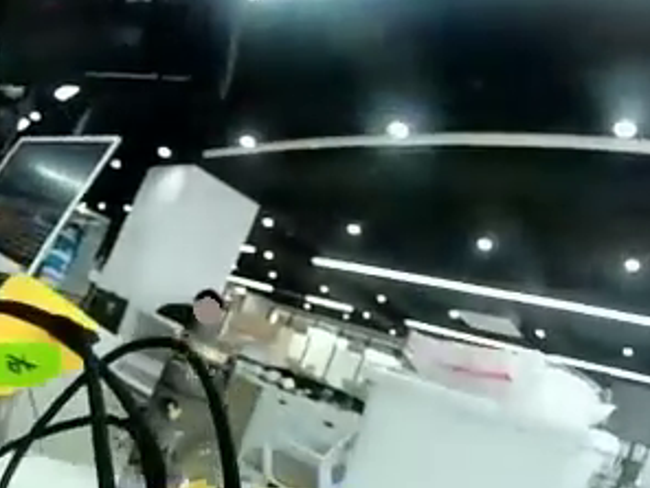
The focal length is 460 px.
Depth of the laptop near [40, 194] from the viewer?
59.5 cm
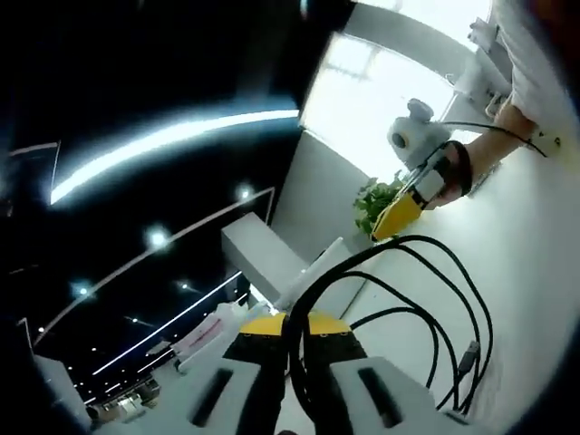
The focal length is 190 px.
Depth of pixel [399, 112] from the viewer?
184.0 cm
